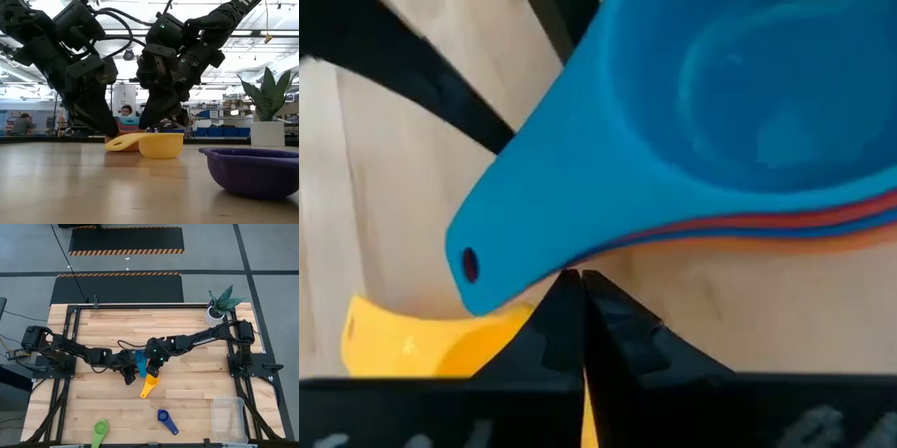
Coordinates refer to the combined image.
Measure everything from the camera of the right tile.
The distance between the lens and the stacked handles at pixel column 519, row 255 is 10.8 centimeters.
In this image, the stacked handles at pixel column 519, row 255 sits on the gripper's left.
